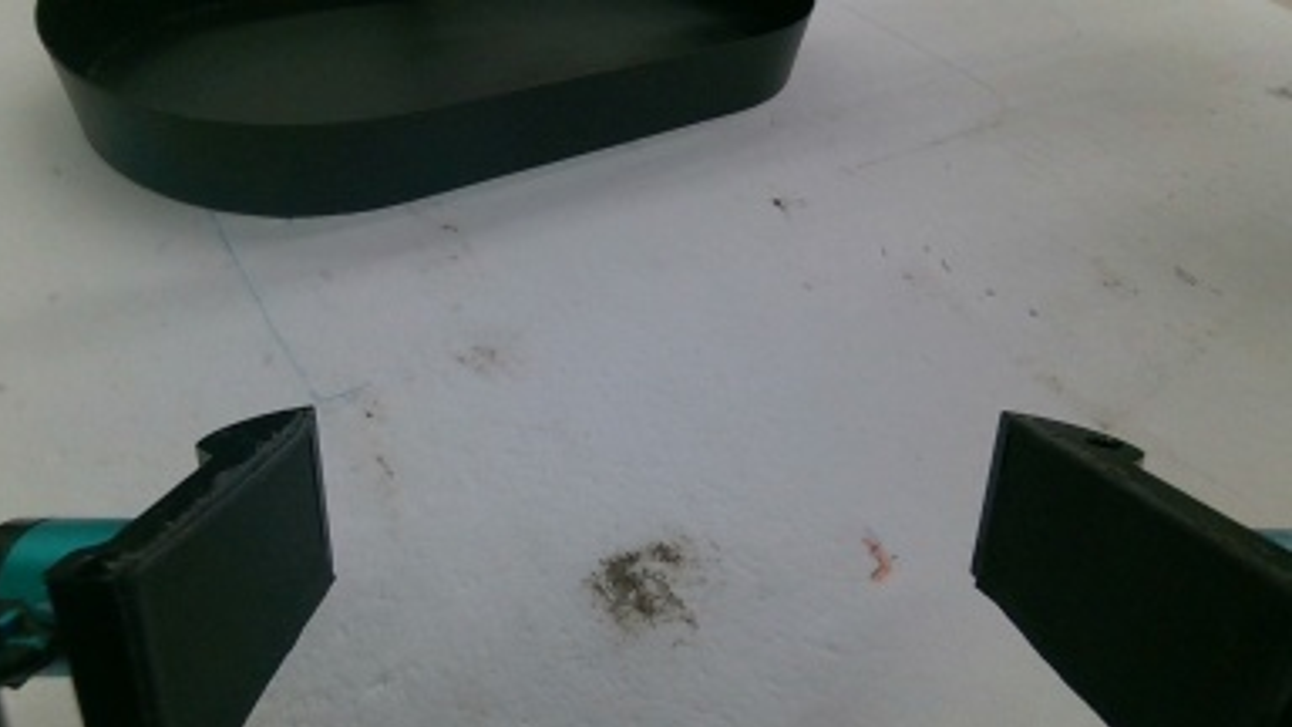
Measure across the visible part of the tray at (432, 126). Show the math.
Actual size: about 22.7 cm
Opposite edges: (75, 107), (738, 107)
Apparent size = 738 - 75 = 663 px
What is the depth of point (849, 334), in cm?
21.8
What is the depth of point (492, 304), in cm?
20.9
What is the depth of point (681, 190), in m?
0.257
